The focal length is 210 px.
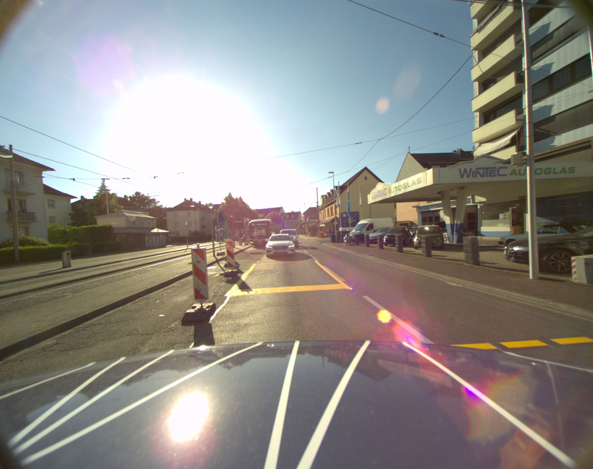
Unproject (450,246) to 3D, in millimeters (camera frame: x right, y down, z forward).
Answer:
(10542, 675, 14344)

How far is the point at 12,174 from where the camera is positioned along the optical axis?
835 inches

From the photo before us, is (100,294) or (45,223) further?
(45,223)

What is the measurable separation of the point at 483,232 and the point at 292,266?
19043 millimetres

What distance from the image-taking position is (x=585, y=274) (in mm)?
4596

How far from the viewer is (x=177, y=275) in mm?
8270

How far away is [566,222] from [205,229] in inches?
3020

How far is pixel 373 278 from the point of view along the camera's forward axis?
23.4ft

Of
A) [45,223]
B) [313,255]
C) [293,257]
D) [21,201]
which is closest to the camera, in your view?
[293,257]

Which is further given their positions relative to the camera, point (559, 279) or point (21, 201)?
point (21, 201)

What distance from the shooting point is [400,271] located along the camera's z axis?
8.22 meters

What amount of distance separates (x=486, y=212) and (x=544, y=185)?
17.6ft

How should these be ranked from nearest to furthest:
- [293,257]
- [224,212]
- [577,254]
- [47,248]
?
[577,254] < [293,257] < [47,248] < [224,212]

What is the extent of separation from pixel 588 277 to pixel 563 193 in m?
14.0

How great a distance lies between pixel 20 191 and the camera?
71.2ft

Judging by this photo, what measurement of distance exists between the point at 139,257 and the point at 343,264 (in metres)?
18.9

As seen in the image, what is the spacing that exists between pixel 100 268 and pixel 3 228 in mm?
17384

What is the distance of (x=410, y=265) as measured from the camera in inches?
358

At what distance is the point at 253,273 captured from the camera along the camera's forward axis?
344 inches

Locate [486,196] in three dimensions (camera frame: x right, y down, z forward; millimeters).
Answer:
(15838, -3362, 17475)

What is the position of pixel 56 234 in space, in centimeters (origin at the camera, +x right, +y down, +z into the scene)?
(-3160, -30, 2729)

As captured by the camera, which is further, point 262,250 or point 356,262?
point 262,250

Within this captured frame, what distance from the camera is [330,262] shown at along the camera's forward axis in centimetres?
1089
